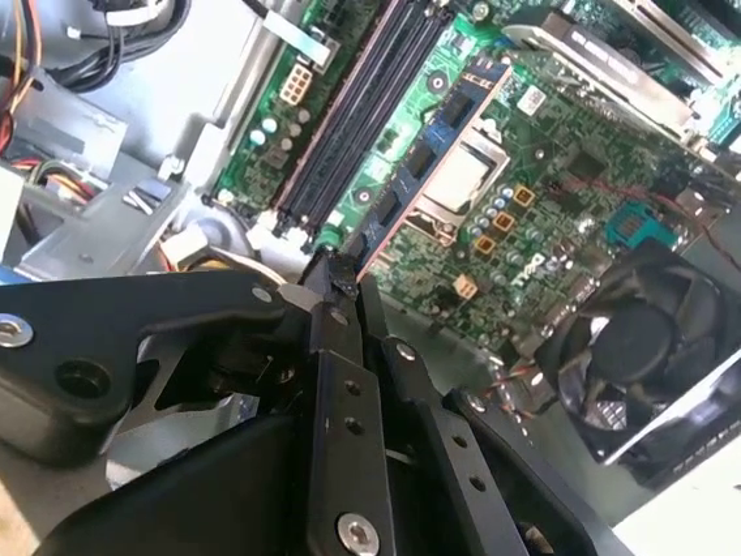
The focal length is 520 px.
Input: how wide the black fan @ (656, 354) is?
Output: Approximately 9.1 cm
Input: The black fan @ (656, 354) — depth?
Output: Approximately 24.0 cm
